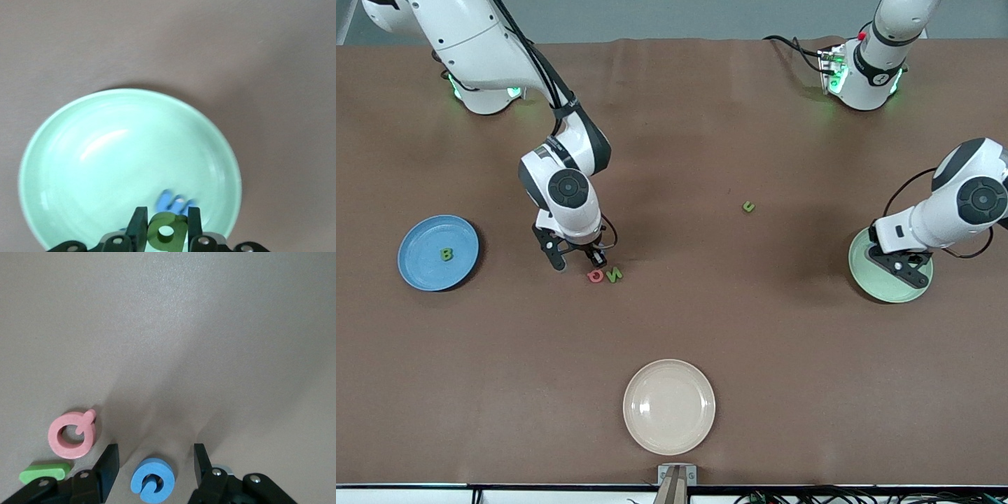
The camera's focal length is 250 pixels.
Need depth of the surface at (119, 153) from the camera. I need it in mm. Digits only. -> 244
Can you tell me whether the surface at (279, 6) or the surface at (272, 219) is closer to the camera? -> surface at (279, 6)
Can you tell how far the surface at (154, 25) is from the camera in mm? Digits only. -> 220
